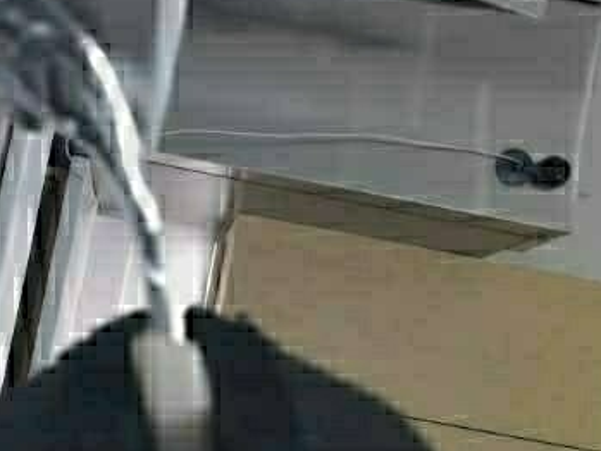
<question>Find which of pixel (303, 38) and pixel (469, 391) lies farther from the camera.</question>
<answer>Pixel (469, 391) is the more distant one.</answer>
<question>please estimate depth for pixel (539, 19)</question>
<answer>I'd say 7.6 ft.</answer>
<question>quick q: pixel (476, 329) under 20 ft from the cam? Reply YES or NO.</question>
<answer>YES.</answer>
